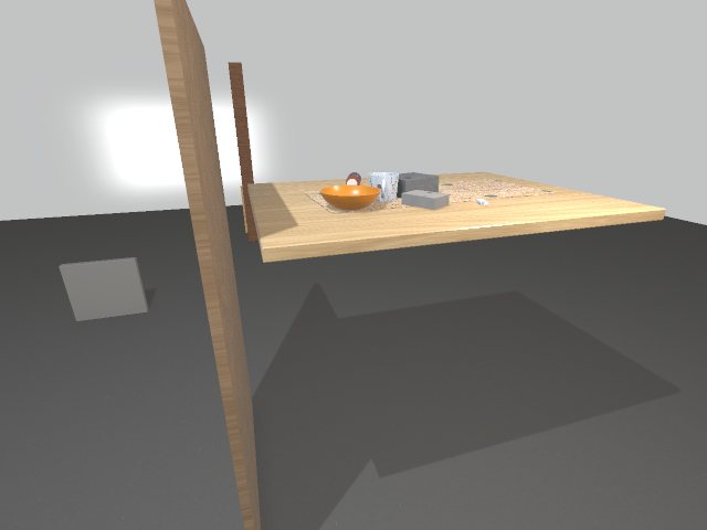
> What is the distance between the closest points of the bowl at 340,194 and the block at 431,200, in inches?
2.3
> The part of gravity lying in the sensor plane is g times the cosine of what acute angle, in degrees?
22
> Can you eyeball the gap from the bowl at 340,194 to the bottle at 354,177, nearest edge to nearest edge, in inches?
5.1
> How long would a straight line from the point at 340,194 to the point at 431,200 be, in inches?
8.9
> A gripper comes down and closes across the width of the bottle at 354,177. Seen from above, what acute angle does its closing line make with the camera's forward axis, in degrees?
86
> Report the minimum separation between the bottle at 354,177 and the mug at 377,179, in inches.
3.4
